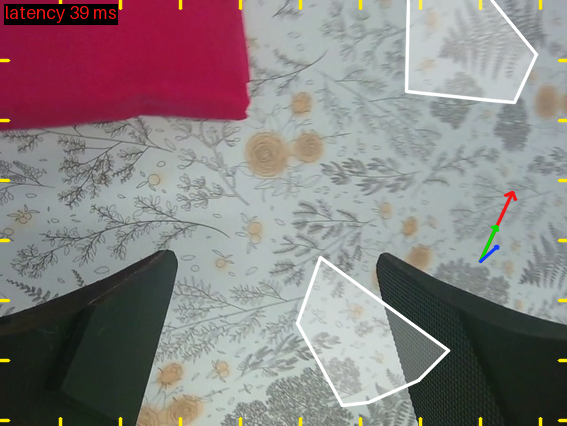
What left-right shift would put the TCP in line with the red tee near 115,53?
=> 0.116 m to the left or so.
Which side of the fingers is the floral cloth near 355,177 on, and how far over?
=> It's 0.076 m to the right.
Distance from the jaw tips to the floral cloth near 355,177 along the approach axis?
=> Around 0.163 m forward.
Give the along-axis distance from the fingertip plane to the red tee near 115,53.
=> About 0.167 m along the axis.
